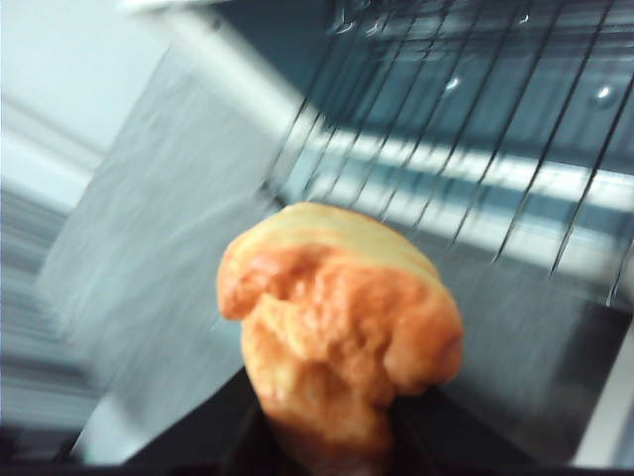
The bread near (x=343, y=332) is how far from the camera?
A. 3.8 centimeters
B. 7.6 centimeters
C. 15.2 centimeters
B
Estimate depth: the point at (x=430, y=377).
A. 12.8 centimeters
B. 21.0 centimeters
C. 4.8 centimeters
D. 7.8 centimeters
D
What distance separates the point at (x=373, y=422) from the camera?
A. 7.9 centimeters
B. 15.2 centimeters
A
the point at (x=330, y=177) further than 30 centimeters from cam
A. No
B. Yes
B
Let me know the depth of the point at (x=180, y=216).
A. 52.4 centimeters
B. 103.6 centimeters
A
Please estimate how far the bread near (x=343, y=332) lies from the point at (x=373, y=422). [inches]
0.7 inches
